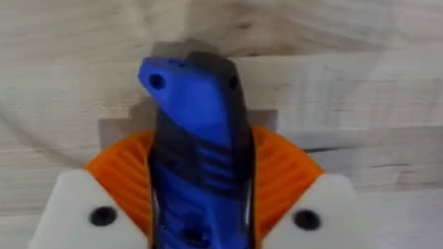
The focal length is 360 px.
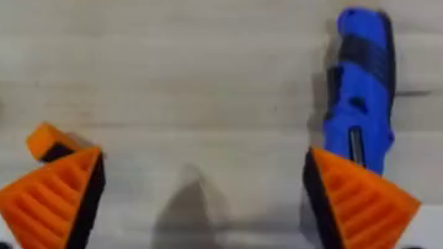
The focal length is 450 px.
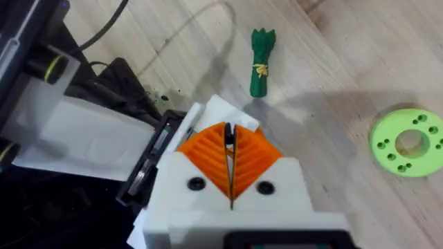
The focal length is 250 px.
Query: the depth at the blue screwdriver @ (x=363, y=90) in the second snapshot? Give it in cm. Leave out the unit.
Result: 36.3
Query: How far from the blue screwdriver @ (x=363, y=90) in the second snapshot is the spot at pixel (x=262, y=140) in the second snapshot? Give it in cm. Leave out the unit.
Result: 9.1
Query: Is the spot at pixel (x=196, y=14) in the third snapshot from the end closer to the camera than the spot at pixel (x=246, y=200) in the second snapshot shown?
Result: Yes
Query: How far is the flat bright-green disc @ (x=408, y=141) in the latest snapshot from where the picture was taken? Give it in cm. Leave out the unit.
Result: 33.8
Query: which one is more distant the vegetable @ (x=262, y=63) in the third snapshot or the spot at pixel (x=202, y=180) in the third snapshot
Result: vegetable @ (x=262, y=63) in the third snapshot
